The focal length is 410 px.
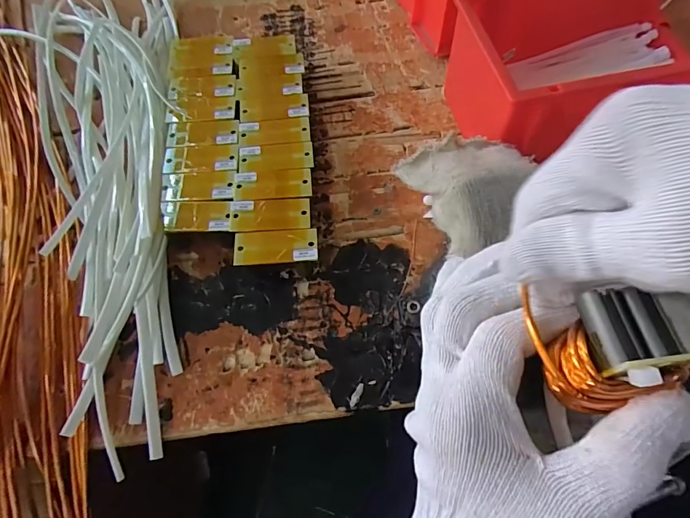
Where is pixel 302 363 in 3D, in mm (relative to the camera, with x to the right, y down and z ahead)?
(-35, 87, 343)

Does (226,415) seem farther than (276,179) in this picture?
No

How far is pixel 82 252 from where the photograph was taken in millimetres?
368

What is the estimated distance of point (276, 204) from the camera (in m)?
0.37

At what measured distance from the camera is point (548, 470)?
169 millimetres

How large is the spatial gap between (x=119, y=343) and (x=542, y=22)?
1.659ft

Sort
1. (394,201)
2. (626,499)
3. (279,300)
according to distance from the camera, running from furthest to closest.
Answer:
(394,201) > (279,300) > (626,499)

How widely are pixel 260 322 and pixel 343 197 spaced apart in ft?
0.48

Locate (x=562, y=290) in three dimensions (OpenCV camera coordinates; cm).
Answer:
(9.8, 1.4, 18.7)

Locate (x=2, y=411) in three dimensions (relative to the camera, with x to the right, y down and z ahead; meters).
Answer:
(-0.260, 0.116, 0.313)

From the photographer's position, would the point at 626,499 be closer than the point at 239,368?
Yes

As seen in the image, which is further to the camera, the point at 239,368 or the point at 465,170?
the point at 239,368

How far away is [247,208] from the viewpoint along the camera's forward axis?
371mm

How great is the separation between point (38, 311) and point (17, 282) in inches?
1.41

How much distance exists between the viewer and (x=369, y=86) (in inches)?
19.15

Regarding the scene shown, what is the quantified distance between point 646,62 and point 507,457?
442 mm

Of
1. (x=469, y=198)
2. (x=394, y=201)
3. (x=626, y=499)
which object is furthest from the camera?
(x=394, y=201)

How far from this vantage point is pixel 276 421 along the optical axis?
0.33 m

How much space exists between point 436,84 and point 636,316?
39.1cm

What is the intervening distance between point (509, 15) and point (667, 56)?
164 mm

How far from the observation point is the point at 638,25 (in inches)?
17.05

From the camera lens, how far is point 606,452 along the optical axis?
0.16 metres

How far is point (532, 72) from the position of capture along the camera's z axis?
44.8cm
